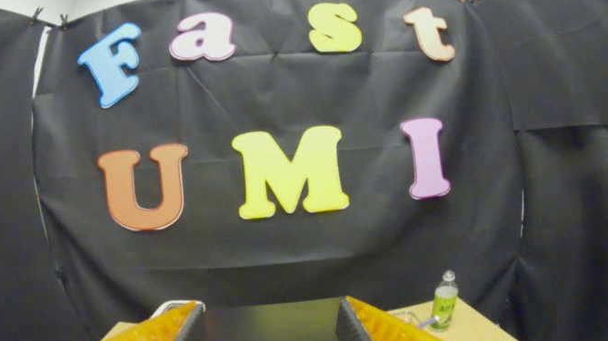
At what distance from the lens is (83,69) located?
870 mm

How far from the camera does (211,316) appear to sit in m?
0.540

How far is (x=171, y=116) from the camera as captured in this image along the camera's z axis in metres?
0.913

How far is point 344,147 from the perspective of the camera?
976mm

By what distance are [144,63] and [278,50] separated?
19.76 inches

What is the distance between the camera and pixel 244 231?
0.911 meters

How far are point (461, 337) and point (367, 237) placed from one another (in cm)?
49.9

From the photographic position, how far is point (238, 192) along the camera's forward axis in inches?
36.31

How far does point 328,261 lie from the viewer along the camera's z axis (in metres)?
0.926

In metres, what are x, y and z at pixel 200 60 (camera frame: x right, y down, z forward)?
(-0.359, -0.464, 0.938)

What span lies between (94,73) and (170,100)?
1.311 ft

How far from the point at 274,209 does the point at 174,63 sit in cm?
70.3

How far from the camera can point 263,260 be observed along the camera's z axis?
2.968ft

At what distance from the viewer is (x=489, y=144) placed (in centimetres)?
102.0

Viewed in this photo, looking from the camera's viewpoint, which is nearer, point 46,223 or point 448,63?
point 46,223

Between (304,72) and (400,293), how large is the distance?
0.974 metres

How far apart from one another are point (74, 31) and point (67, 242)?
1.083m

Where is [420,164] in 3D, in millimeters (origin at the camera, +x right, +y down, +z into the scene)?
(415, -29, 986)

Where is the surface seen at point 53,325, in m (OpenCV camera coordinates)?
(-1.000, 0.705, 0.667)
